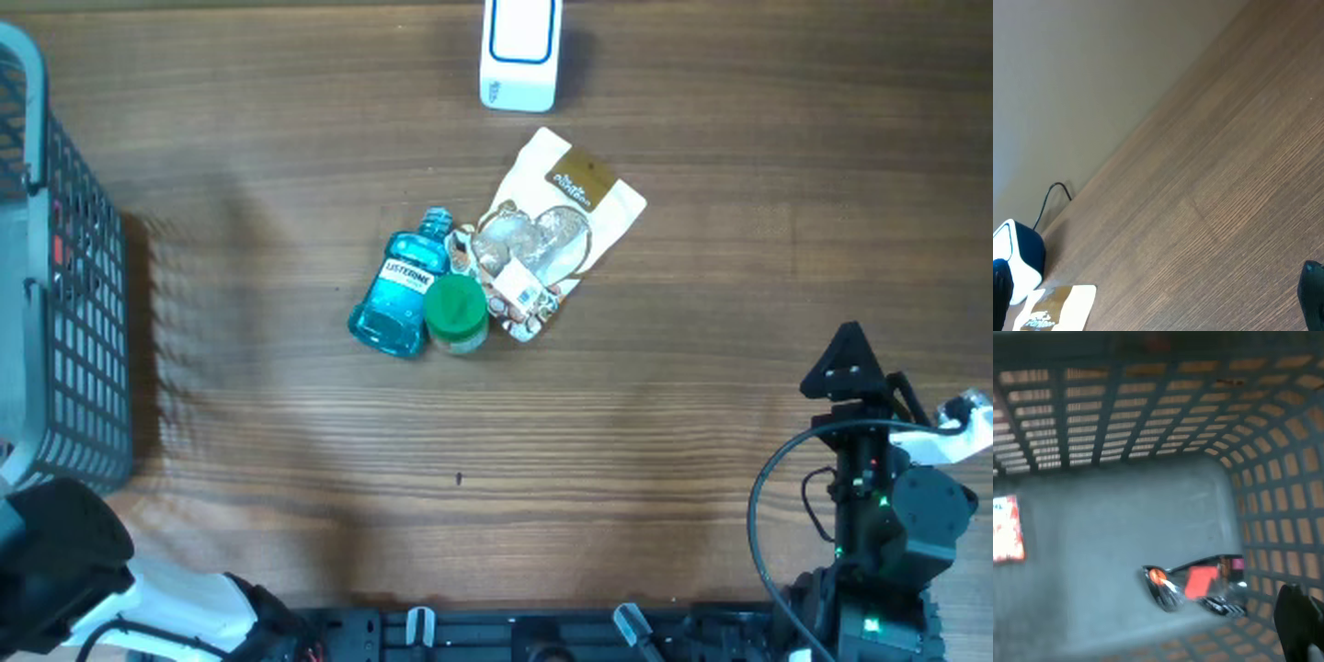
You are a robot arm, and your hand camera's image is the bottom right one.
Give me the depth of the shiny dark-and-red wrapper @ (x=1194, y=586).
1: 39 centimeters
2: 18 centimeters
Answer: 1
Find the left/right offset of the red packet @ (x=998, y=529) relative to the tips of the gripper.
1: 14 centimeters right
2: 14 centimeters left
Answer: 2
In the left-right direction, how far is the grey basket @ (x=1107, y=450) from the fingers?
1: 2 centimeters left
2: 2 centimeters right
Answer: 1
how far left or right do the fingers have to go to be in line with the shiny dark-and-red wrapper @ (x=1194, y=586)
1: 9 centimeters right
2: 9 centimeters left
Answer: 1
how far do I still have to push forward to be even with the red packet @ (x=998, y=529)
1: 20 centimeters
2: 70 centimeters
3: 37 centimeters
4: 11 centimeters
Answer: 1
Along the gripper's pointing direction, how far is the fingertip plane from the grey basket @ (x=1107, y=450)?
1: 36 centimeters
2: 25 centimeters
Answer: 2
